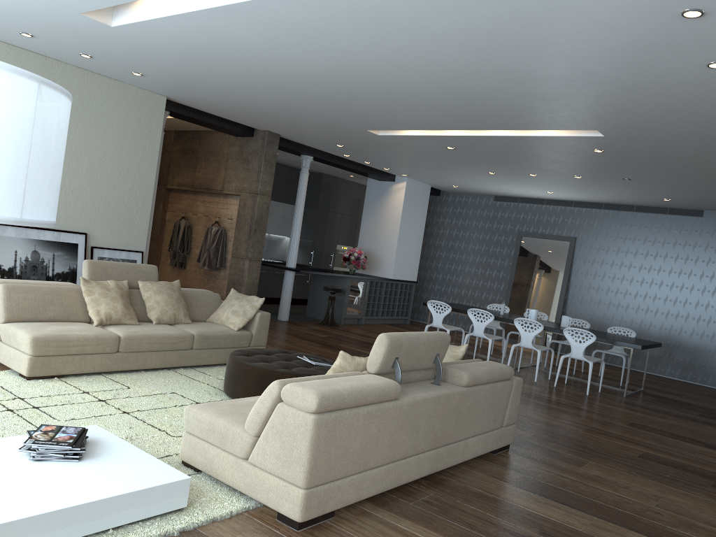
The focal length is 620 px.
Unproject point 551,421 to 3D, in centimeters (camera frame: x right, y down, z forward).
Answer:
(194, 154, 622)

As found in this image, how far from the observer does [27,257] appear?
680cm

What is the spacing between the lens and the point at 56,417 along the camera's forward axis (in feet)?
13.5

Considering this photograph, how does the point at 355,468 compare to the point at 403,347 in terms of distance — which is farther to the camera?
the point at 403,347

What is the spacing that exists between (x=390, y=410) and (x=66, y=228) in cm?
524

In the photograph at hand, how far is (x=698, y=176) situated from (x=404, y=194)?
5.66 metres

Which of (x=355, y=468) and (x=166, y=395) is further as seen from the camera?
(x=166, y=395)

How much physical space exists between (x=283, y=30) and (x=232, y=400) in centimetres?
280

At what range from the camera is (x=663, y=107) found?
5.25 m

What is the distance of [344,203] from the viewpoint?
1452 centimetres

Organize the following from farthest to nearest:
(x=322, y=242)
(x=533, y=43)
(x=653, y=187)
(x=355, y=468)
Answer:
(x=322, y=242) > (x=653, y=187) > (x=533, y=43) > (x=355, y=468)

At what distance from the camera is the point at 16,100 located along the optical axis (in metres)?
1.46

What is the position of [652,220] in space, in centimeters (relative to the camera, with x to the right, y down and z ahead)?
(535, -87, 1128)

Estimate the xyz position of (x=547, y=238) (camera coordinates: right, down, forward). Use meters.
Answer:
(3.80, -0.61, 12.40)

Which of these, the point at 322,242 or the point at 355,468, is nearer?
the point at 355,468

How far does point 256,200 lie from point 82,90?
118 inches

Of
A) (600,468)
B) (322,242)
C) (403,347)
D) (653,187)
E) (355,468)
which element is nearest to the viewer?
(355,468)

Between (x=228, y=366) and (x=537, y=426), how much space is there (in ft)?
9.78

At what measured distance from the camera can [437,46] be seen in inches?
181

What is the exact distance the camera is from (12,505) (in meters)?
2.52

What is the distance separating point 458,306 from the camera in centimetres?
1032

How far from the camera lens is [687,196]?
966 centimetres

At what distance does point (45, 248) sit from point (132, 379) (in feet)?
8.23
